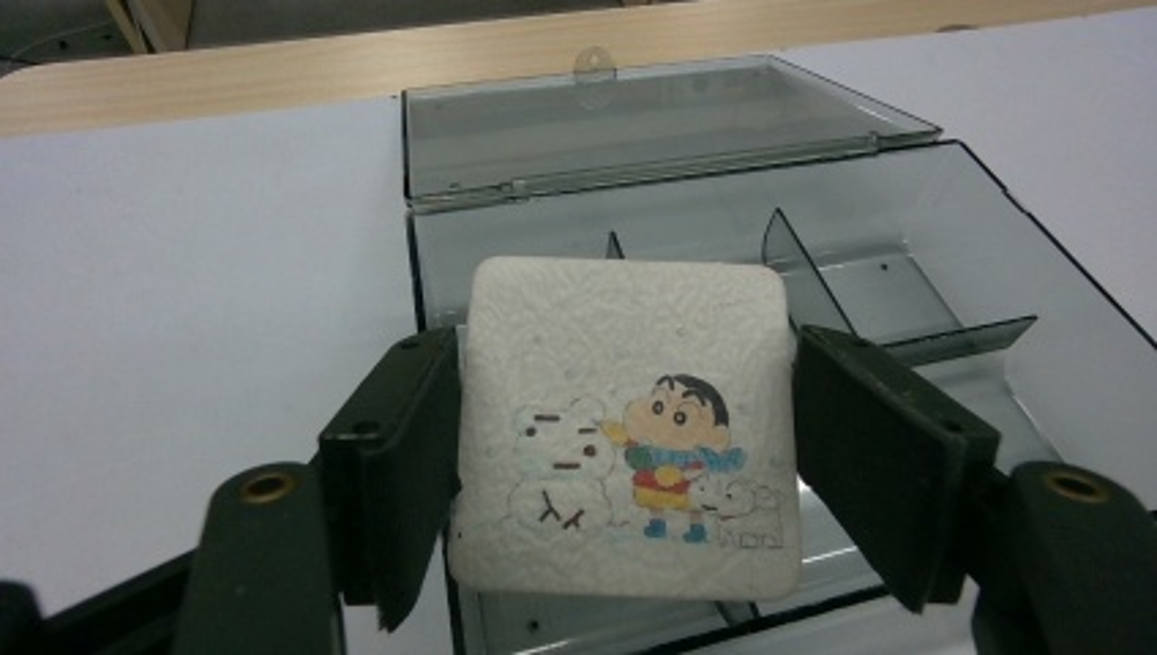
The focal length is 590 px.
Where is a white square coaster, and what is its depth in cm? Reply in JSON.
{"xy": [628, 498], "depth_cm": 8.7}
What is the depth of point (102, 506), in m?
0.16
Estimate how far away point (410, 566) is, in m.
0.07
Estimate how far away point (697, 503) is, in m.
0.09
